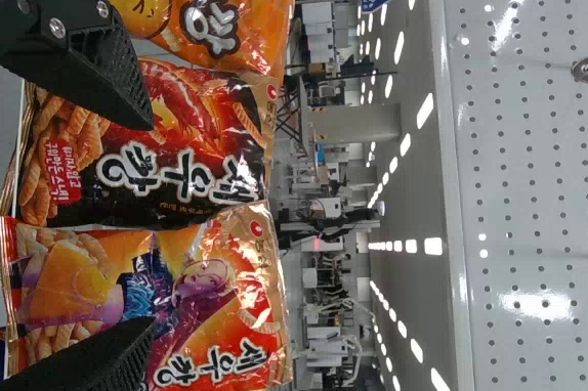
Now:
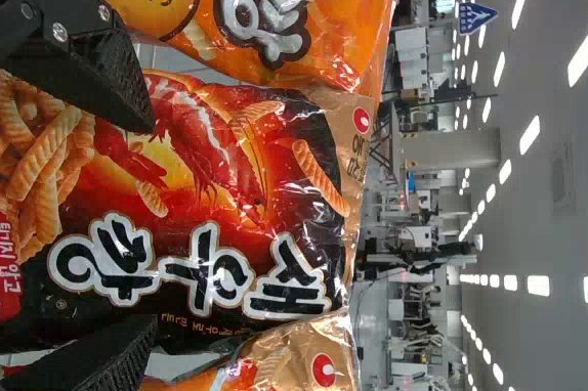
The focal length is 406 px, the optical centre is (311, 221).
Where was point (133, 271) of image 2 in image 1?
[146, 175]
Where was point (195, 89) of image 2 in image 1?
[173, 70]
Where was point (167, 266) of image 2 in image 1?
[165, 173]
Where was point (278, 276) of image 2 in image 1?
[228, 180]
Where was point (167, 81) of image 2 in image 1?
[156, 65]
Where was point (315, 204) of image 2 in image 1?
[247, 139]
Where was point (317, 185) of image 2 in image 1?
[248, 129]
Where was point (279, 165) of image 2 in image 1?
[226, 116]
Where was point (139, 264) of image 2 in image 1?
[149, 171]
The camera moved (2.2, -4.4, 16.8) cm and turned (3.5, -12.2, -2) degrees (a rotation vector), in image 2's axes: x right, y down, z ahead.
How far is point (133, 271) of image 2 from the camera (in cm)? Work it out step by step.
Match in image 1: (146, 175)
Lens distortion: small
Without the rotation = (146, 175) rotated by (-3.5, 12.2, 2) degrees = (242, 198)
Parallax in x = 242 - 133 = 109 px
Pixels from centre = 242 - 311 = -69 px
Depth = (focal length * move right - pixels from centre * move ahead) / parallax = (406 * 2.2 - (-69) * 16.8) / 109 = (893.2 - (-1159.2)) / 109 = 2052.4 / 109 = 18.8 cm
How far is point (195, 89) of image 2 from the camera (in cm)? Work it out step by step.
Match in image 1: (173, 70)
Lens distortion: small
Without the rotation = (173, 70) rotated by (-3.5, 12.2, 2) degrees = (270, 101)
Parallax in x = 270 - 195 = 75 px
Pixels from centre = 270 - 311 = -41 px
Depth = (focal length * move right - pixels from centre * move ahead) / parallax = (406 * 2.2 - (-41) * 16.8) / 75 = (893.2 - (-688.8)) / 75 = 1582 / 75 = 21.1 cm
